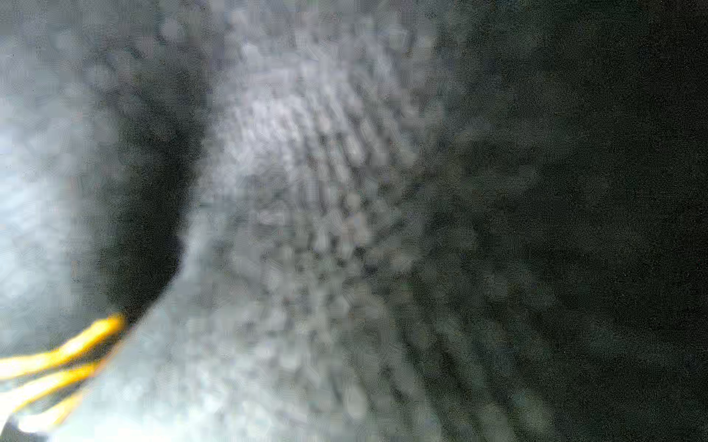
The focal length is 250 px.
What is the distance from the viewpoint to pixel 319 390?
2.4 centimetres

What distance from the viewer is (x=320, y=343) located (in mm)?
26

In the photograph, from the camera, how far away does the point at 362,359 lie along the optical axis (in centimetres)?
2.3

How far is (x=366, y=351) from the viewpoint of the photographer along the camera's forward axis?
23 millimetres

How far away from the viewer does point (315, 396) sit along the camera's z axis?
0.93 inches
